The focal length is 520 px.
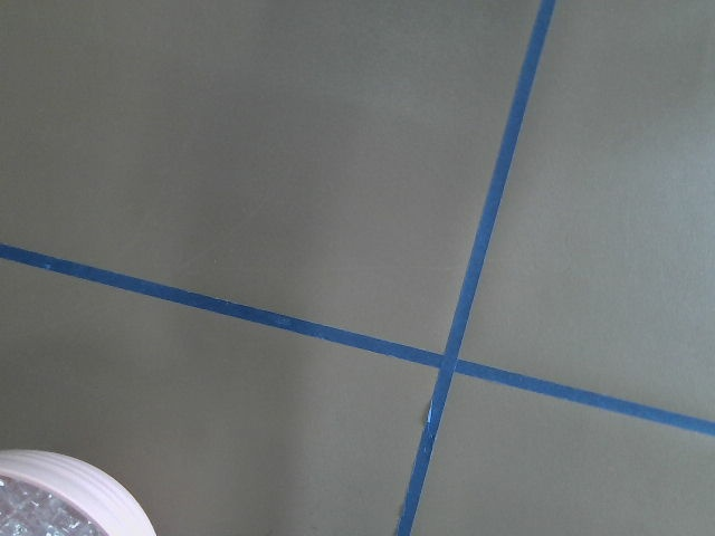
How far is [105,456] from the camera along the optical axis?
36.7 cm

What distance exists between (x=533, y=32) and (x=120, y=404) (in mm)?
391

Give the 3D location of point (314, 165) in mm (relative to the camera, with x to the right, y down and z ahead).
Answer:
(-31, -70, 361)

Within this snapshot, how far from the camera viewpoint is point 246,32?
357 millimetres

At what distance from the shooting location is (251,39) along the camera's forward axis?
357 millimetres

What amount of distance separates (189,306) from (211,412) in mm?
77

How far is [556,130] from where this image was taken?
36.3cm

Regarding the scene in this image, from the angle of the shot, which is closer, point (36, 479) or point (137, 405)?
point (36, 479)

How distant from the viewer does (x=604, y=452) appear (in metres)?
0.373

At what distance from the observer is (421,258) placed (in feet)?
1.198

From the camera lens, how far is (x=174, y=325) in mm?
364

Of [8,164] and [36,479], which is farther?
[8,164]

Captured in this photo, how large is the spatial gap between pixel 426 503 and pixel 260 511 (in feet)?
0.390

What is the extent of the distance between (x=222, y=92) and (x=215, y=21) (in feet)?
0.159

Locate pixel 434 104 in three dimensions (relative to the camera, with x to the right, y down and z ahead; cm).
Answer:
(5.2, -11.3, 36.1)

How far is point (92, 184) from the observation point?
1.180 feet

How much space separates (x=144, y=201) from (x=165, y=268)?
0.049m

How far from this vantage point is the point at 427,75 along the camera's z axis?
0.360 m

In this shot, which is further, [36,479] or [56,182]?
[56,182]

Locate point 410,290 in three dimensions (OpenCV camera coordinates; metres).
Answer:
(0.037, 0.017, 0.366)

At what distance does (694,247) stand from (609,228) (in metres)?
0.063
